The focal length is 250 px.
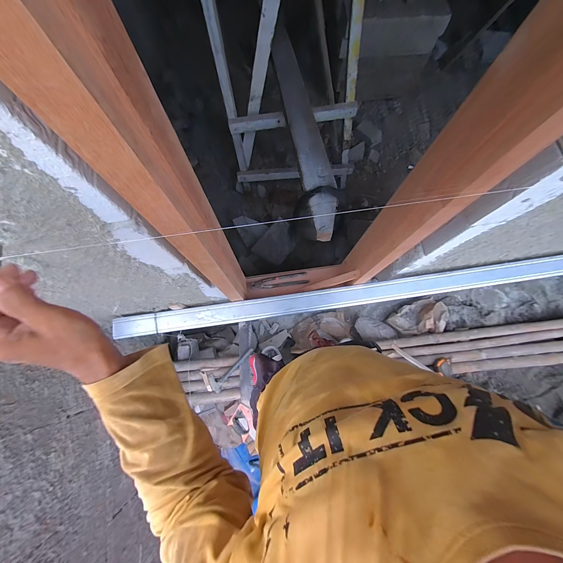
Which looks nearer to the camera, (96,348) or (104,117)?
(104,117)

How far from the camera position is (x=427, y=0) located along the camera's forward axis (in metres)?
1.38

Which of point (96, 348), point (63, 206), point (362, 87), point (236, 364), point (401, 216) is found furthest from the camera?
point (362, 87)

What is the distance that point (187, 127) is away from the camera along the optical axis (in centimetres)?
165.7

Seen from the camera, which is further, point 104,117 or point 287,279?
point 287,279

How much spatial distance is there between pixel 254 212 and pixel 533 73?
1511mm

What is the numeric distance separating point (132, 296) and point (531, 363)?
1.78 m

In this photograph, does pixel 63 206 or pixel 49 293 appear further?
pixel 49 293

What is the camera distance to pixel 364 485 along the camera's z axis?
17.9 centimetres

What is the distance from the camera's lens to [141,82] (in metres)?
0.23

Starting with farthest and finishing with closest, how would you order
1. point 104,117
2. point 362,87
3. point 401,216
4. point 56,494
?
1. point 362,87
2. point 56,494
3. point 401,216
4. point 104,117

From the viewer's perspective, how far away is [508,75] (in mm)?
273

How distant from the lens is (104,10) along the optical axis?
181 mm

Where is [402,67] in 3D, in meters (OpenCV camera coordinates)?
(0.781, -1.380, 1.621)

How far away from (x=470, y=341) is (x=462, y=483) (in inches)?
56.25

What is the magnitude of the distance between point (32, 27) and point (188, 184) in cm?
21.1

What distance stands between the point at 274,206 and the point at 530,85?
4.731 ft

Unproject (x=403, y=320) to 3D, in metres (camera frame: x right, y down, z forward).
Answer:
(0.678, 0.219, 1.398)

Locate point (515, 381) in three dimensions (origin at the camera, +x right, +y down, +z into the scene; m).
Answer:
(1.184, 0.509, 1.272)

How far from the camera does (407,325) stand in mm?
1395

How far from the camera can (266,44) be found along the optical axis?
927 mm

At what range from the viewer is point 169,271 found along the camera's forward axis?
55.1 cm

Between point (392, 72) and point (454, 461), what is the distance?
7.171 feet
